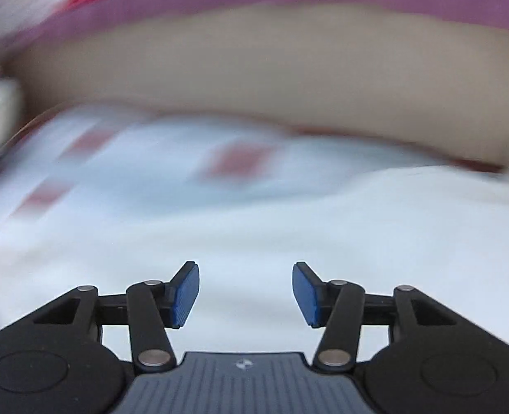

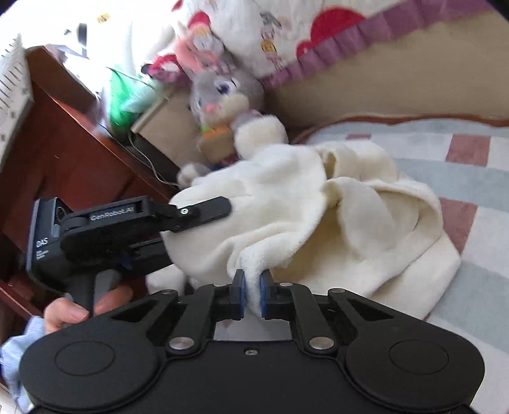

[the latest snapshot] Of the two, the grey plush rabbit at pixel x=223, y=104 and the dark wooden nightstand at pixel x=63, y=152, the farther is the grey plush rabbit.
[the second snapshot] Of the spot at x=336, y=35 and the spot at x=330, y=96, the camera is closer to the spot at x=336, y=35.
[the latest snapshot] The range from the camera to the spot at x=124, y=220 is 156 millimeters.
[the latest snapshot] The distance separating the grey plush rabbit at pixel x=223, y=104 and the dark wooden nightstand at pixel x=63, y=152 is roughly 371 millimeters.
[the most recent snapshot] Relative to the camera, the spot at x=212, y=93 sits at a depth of 511 millimeters.
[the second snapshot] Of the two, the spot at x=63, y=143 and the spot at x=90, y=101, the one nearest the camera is the spot at x=63, y=143.
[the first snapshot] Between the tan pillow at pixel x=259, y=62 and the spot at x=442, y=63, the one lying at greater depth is the tan pillow at pixel x=259, y=62.
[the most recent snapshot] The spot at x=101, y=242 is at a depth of 164 millimeters.
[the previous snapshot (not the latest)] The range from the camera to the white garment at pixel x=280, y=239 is 294 millimeters.
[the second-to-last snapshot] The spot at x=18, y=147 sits 453 millimeters from the camera.
